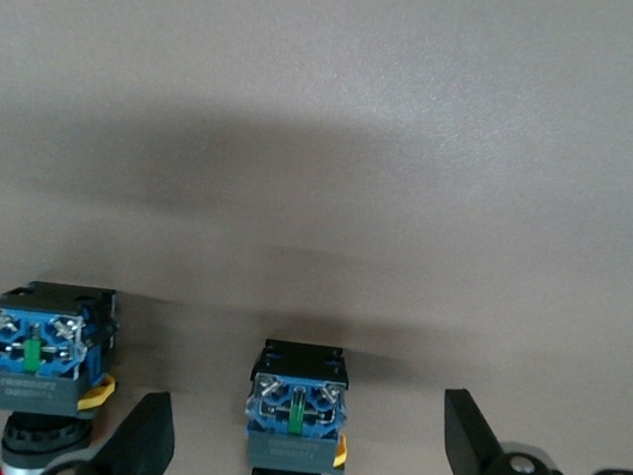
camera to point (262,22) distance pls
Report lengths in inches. 6.5
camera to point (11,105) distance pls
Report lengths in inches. 6.8
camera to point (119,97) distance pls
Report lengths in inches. 6.8
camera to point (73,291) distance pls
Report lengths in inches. 7.2
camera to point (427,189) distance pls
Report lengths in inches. 7.0
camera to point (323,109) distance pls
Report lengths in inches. 6.7
